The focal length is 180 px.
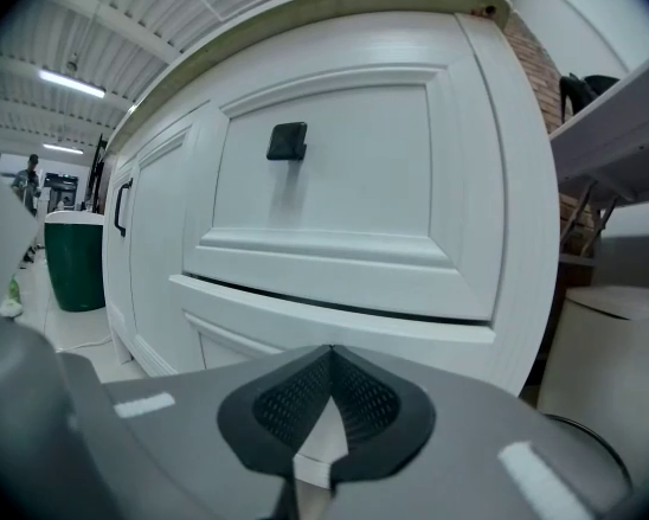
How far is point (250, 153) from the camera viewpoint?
137 mm

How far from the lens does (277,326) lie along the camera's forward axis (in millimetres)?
124

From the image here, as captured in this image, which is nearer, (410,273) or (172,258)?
(410,273)

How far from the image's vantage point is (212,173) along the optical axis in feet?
0.503

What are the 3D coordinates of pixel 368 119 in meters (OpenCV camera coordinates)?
(0.030, -0.098, 0.102)

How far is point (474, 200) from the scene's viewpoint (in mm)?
83

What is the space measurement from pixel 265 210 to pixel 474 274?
0.149 meters

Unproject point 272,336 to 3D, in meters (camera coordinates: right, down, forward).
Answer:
(-0.038, 0.057, 0.125)

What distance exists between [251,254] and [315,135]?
102mm

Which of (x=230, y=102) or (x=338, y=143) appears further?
(x=230, y=102)

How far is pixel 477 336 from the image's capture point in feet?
0.291

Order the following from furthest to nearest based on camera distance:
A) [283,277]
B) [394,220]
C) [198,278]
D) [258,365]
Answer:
[198,278] > [283,277] > [394,220] > [258,365]

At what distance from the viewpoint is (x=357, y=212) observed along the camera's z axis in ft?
0.361

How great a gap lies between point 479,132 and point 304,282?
0.156 m

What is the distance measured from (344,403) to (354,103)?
200mm

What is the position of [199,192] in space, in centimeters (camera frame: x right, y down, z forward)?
(-13.1, -6.9, 16.0)

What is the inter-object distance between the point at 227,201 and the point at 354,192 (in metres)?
0.113

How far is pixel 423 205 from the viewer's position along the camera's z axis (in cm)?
9.5

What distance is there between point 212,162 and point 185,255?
103 millimetres

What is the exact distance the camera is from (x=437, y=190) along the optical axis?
0.299 feet

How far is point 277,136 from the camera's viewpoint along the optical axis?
110mm

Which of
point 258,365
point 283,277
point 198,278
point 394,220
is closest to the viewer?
point 258,365

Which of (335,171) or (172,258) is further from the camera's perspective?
(172,258)
